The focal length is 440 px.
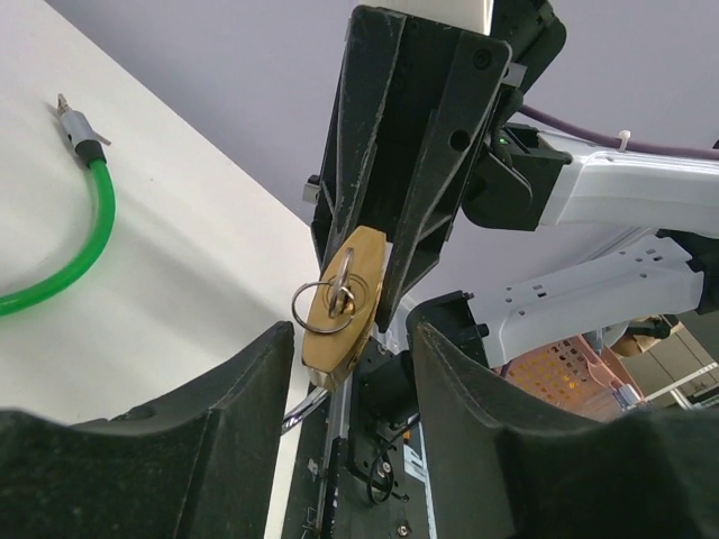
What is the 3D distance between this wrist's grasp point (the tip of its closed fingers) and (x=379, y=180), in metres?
0.084

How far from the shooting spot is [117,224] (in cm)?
37.8

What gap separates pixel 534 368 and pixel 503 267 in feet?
0.689

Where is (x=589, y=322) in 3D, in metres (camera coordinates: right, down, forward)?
(0.209, 0.043, 0.400)

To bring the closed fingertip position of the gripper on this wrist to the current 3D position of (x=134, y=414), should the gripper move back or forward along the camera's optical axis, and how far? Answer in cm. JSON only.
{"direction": "back", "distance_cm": 7.6}

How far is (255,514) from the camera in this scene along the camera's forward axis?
97mm

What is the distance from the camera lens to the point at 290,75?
1.993ft

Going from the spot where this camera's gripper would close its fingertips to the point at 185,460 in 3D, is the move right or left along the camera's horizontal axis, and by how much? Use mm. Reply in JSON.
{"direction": "left", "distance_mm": 20}

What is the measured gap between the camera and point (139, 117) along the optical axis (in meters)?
0.511

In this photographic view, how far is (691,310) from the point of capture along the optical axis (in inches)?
15.19

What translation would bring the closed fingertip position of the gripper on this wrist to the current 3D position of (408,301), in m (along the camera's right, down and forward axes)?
(0.085, 0.027, 0.618)

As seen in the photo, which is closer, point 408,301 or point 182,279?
point 182,279

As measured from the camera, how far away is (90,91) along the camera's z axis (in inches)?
18.52

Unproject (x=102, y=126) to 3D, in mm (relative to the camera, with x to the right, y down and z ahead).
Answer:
(-269, -155, 448)

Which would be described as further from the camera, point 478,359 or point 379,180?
point 478,359

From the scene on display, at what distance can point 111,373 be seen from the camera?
11.36 inches

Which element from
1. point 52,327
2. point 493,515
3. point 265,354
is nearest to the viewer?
point 493,515

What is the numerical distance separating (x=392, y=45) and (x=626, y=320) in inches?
13.79

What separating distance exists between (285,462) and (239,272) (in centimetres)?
20.3

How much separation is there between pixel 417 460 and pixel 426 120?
404 millimetres

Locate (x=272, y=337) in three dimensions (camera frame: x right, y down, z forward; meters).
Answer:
(-0.026, 0.018, 0.126)

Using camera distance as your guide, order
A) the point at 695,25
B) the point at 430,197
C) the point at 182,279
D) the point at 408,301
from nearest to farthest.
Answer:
the point at 430,197 → the point at 182,279 → the point at 695,25 → the point at 408,301

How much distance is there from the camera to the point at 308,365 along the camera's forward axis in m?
0.123

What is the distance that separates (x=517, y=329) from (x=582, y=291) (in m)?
0.067

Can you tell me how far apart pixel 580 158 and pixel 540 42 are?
0.087 meters

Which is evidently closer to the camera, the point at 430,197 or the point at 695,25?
the point at 430,197

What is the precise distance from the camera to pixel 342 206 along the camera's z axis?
0.543 feet
